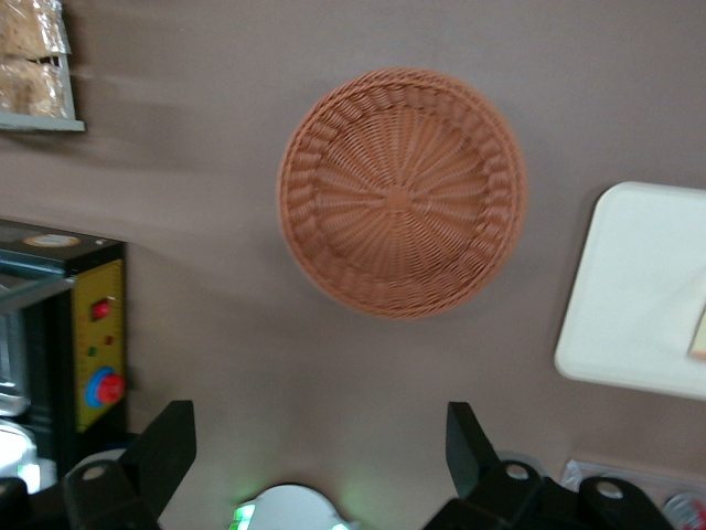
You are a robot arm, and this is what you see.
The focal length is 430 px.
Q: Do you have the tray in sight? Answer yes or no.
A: Yes.
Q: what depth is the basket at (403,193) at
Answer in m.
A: Depth: 0.541 metres.
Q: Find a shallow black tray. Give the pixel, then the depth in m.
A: I'd need a view that shows the shallow black tray, and this one doesn't.
